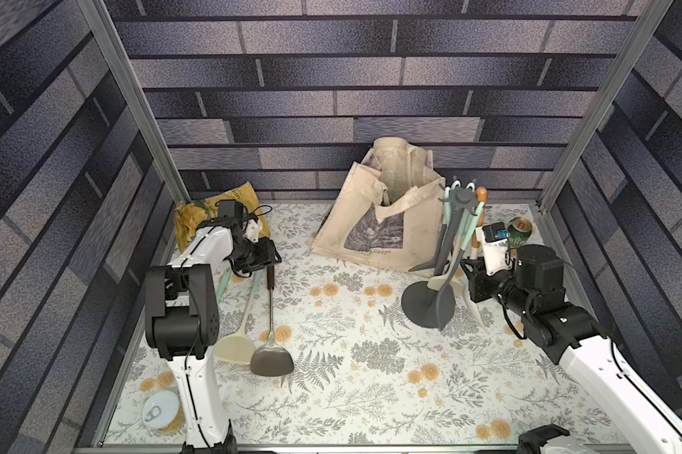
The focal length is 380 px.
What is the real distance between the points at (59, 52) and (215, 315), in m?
0.607
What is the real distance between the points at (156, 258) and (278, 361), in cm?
51.0
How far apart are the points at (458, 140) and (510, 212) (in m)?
0.304
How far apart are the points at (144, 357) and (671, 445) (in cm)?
98.1
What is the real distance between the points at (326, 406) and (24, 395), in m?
0.553
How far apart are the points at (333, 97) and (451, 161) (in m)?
0.415
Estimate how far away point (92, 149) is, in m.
0.824
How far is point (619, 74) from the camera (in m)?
0.912
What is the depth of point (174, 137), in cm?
107.9
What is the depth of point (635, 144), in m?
0.881
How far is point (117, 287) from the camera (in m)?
0.926
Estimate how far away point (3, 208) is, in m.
0.604
